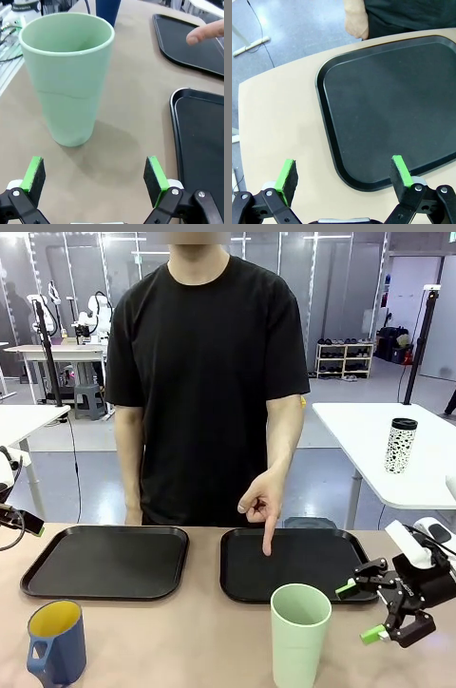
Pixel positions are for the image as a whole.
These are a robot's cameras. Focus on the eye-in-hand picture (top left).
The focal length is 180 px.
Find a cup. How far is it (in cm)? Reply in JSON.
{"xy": [67, 79], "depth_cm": 14.4}
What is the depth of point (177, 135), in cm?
27.1
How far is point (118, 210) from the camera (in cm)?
20.4
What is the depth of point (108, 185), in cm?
22.5
